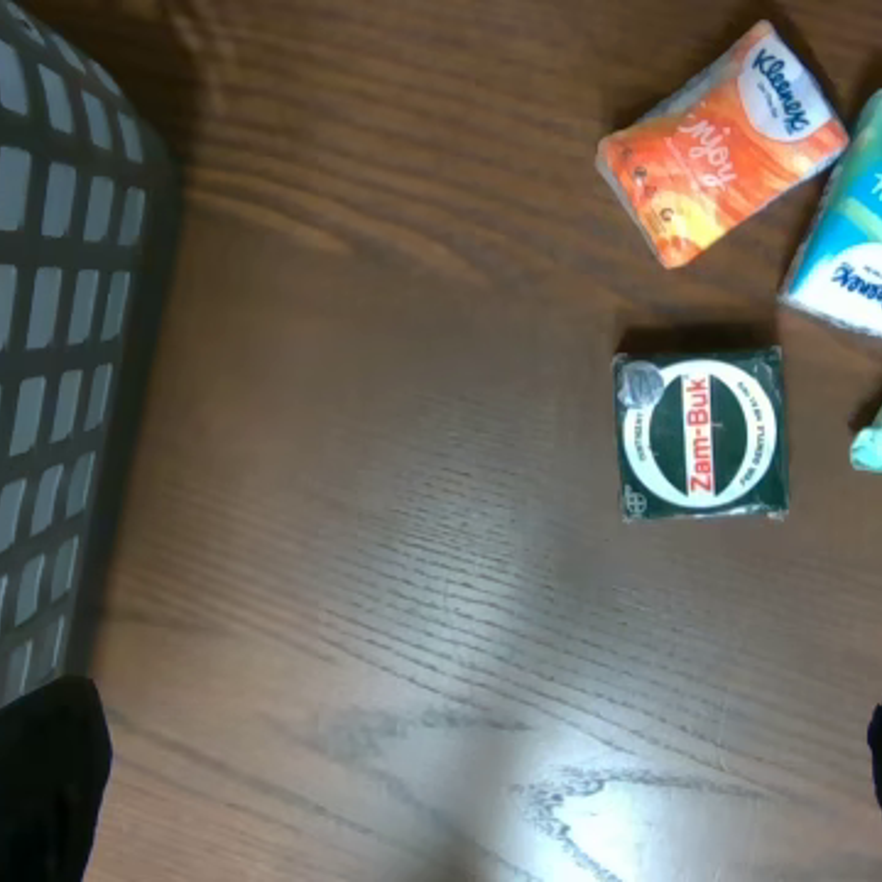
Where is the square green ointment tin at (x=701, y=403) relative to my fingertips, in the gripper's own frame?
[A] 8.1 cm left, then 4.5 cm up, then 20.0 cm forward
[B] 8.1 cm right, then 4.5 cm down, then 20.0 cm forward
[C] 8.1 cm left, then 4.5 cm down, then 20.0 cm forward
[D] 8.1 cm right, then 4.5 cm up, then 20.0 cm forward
[B]
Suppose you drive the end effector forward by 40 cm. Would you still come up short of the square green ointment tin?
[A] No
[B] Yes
[A]
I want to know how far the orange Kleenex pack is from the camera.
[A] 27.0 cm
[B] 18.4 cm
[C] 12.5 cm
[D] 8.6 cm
[A]
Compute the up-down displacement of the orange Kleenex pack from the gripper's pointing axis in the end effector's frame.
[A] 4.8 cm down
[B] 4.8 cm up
[B]
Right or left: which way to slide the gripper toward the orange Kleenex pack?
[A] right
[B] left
[A]
